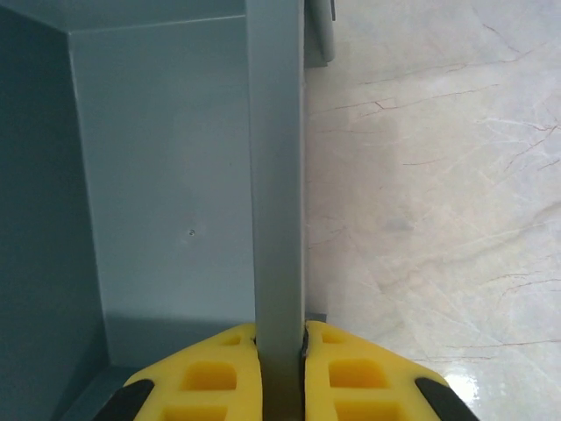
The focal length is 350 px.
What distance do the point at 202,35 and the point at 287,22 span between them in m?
0.135

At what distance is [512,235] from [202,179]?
15.9 centimetres

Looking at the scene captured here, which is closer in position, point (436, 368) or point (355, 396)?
point (355, 396)

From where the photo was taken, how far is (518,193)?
6.22 inches

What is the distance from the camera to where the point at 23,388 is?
163 mm

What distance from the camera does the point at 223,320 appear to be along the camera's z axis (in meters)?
0.205

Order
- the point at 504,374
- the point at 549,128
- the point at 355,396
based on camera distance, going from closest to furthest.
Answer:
1. the point at 355,396
2. the point at 549,128
3. the point at 504,374

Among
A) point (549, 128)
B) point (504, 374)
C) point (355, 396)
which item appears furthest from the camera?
point (504, 374)

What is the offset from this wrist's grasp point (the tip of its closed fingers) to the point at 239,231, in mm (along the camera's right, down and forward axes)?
(-22, -24, 101)

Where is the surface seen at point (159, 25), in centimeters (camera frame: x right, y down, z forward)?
(-6.2, -9.9, 18.2)

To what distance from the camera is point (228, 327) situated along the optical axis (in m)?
0.205

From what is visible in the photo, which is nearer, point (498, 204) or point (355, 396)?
point (355, 396)

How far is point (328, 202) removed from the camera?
17.8 centimetres

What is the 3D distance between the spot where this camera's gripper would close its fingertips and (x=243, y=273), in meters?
0.107

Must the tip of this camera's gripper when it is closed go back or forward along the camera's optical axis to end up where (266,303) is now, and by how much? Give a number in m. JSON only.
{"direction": "back", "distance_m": 0.018}

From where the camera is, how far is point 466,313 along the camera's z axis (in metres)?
0.174

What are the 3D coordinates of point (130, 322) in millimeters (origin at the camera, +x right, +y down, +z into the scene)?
(-93, 70, 217)

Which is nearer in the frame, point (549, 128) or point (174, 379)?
point (174, 379)

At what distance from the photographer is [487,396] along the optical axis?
17.9 cm

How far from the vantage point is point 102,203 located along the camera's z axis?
207mm

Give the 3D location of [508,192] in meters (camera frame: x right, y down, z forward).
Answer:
(0.108, -0.009, 0.159)

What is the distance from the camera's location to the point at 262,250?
73mm

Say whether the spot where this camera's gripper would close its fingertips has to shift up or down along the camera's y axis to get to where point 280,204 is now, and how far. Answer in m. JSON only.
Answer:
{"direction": "up", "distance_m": 0.036}

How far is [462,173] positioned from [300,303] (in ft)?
0.416

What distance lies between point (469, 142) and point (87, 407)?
24.4 centimetres

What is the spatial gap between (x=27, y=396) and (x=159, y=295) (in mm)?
76

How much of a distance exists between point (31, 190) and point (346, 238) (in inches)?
6.32
